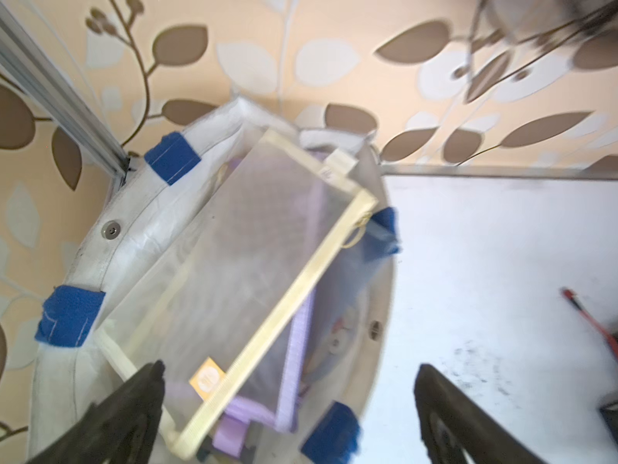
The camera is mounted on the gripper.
Distance of the spot at pixel (x=371, y=18) from the lens? Answer in a sentence.
Answer:
It's roughly 11.6 in from the lens.
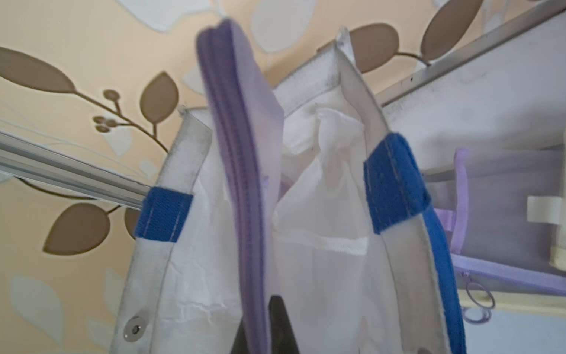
Distance of the spot at pixel (x=18, y=346) from the lens? Answer in a sentence.
Answer:
It's roughly 10.2 in from the lens.
